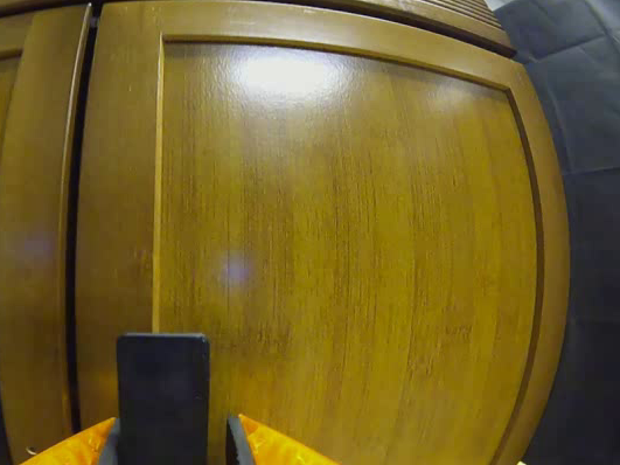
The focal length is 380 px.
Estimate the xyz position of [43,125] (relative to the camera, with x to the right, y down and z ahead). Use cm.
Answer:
(-11.5, -5.9, 13.1)

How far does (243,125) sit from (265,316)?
0.094 meters

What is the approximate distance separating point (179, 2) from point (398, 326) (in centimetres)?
21.4

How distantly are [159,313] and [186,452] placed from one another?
0.213 feet

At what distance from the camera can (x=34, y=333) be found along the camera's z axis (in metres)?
0.119

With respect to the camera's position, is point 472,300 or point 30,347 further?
point 472,300

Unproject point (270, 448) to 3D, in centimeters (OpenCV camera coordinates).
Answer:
(-0.7, 8.3, 11.0)

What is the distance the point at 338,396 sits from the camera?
15.9 cm

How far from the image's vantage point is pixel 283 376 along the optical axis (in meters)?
0.152

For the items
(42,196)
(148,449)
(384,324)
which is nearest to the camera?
(148,449)

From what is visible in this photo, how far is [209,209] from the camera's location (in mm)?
150

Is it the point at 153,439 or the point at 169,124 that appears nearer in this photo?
the point at 153,439

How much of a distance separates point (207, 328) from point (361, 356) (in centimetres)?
7.2

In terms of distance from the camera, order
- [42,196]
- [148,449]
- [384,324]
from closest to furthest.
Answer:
[148,449] < [42,196] < [384,324]

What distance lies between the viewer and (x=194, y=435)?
10.5cm

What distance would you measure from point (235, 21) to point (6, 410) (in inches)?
9.68

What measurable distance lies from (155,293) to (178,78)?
4.37 inches

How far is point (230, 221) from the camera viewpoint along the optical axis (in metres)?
0.152

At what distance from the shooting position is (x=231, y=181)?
0.154 meters

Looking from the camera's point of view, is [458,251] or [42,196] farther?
[458,251]

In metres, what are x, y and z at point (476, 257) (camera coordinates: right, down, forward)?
(0.091, 0.013, 0.187)

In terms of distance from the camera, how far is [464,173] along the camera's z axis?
190 millimetres

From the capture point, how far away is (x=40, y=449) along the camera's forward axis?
11.1 cm
